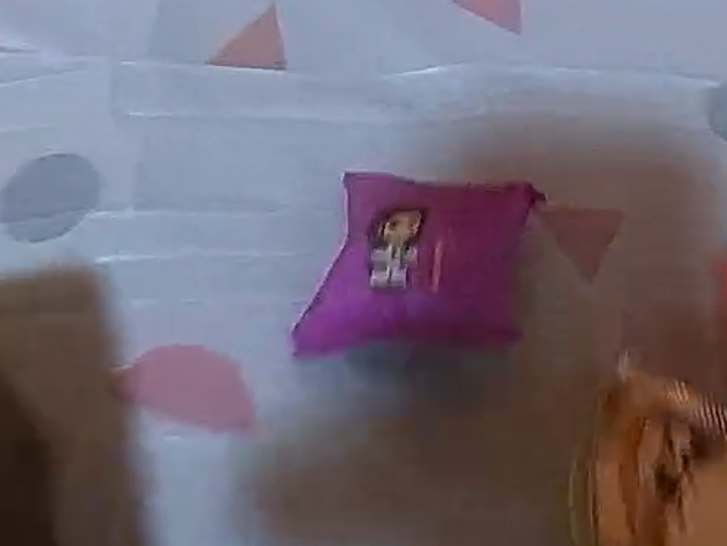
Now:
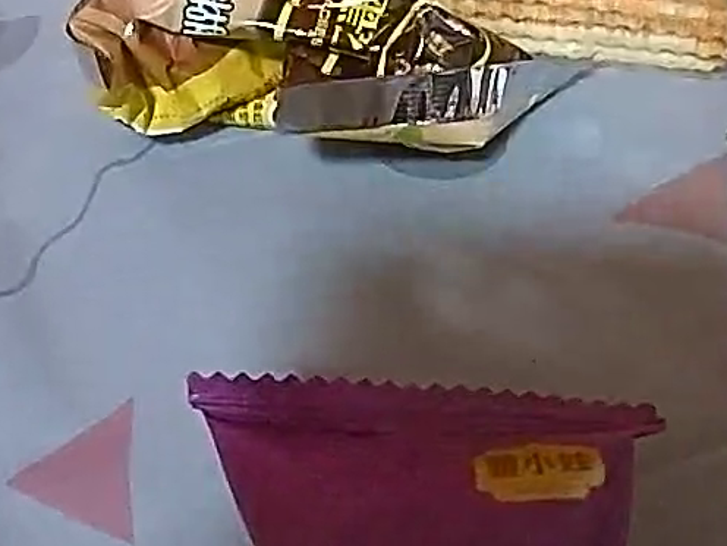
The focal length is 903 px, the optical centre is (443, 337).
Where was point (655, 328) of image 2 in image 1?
out of view
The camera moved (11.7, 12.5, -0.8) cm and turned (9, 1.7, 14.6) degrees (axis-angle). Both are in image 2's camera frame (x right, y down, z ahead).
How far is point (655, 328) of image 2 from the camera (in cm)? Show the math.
Match in image 1: out of view, so can't triangulate
Estimated depth ≈ 15.9 cm
